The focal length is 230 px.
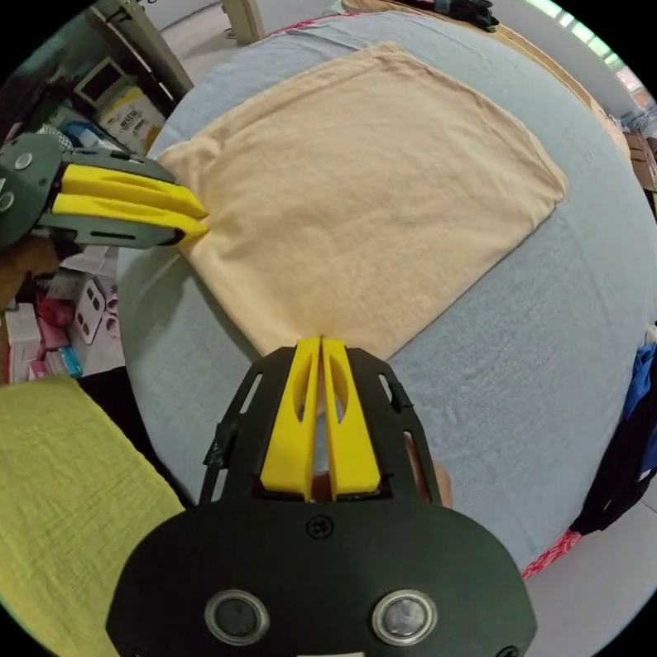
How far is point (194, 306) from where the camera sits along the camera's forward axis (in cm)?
22.9

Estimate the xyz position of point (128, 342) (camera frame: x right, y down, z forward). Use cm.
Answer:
(-25.8, 1.1, 23.2)

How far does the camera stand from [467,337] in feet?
0.738

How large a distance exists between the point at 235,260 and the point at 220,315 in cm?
6.2

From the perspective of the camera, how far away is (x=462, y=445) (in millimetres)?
226

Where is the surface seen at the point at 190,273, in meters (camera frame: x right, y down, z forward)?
(-0.152, -0.064, 0.228)

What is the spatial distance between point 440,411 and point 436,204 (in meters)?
0.218

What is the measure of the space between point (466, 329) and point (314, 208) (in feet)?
0.647

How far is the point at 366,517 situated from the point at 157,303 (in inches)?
11.51

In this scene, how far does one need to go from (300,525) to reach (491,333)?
268 mm

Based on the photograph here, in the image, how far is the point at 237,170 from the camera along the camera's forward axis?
20.1 centimetres

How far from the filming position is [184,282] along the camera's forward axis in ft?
0.749

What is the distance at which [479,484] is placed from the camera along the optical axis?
0.742 feet

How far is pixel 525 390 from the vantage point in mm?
224

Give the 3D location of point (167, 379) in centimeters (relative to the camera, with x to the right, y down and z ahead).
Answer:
(-19.2, 5.6, 23.1)

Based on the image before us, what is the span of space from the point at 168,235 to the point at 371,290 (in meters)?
0.188

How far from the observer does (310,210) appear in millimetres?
202

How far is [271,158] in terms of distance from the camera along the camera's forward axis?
0.201m
